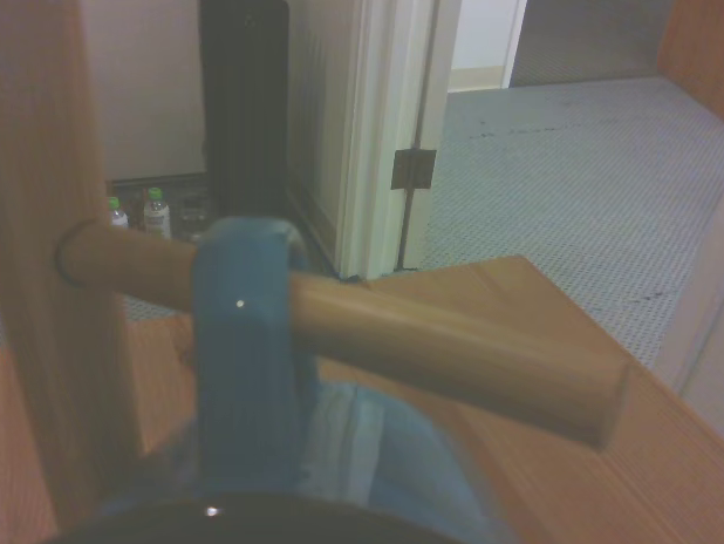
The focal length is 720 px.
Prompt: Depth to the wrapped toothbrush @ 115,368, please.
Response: The camera can't see the wrapped toothbrush from here.

